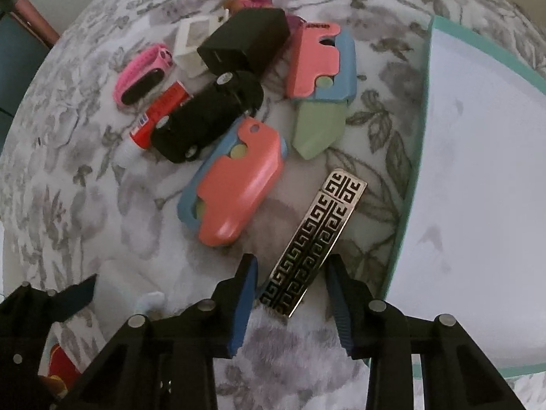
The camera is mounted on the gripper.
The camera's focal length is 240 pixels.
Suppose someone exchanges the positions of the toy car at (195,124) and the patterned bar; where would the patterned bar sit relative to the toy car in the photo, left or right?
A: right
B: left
B

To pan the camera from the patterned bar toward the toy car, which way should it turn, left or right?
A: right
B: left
B

